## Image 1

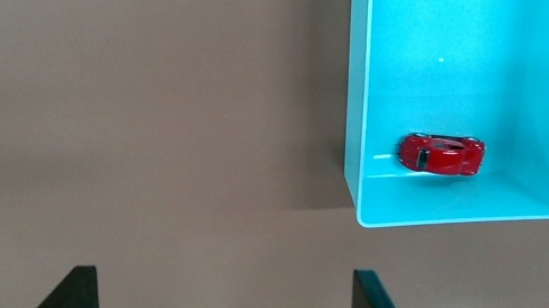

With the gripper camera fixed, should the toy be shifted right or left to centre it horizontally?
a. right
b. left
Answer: b
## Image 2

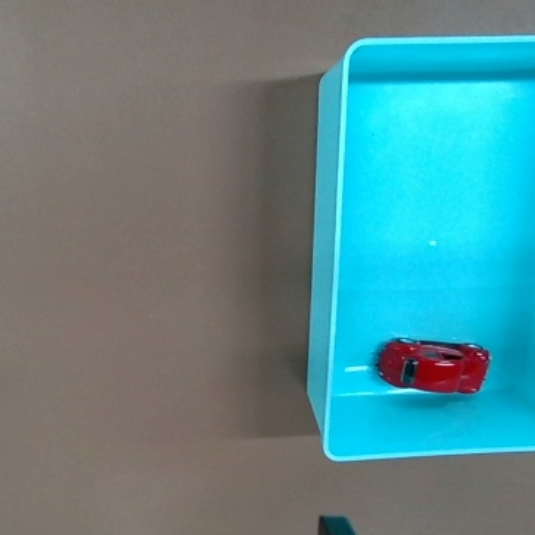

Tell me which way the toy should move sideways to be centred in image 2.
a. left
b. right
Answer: a
